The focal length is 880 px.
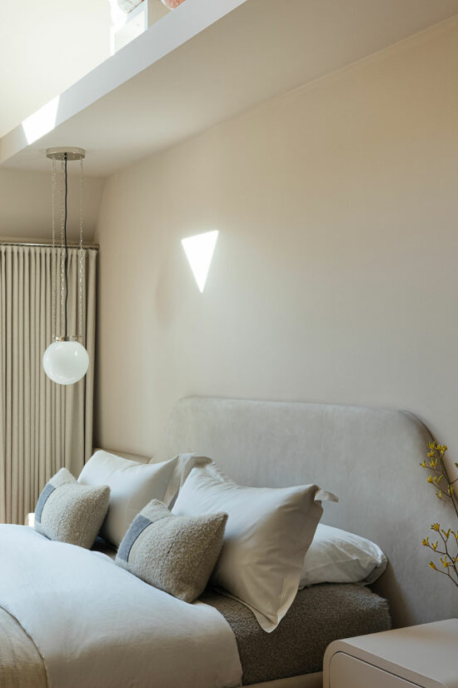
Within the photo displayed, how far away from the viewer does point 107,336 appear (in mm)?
4934

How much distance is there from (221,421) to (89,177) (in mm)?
1929

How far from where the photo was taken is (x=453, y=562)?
2227mm

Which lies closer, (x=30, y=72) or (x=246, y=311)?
(x=246, y=311)

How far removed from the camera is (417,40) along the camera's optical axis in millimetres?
2695

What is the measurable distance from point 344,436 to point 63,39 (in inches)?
95.4

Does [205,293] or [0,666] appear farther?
[205,293]

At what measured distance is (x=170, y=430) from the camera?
4.01 meters

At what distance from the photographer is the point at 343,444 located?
2.90m

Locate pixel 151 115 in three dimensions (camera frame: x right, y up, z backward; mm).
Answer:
(-316, 924, -3598)

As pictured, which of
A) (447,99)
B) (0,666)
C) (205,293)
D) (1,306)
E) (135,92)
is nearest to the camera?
(0,666)

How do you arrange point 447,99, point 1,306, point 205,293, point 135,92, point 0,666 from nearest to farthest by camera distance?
point 0,666 < point 447,99 < point 135,92 < point 205,293 < point 1,306

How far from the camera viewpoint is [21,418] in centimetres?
487

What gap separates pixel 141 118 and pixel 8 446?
2089 millimetres

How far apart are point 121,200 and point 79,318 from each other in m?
0.74

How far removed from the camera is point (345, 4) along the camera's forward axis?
95.4 inches

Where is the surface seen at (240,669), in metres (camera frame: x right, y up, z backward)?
(0.03, -0.88, -2.34)

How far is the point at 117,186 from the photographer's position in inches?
188

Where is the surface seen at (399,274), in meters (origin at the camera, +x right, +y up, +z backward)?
(0.53, 0.22, -2.78)

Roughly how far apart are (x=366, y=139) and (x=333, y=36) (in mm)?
374

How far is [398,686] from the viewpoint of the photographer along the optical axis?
2067 mm

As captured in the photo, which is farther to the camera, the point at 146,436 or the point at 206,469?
the point at 146,436

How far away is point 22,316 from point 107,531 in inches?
74.0
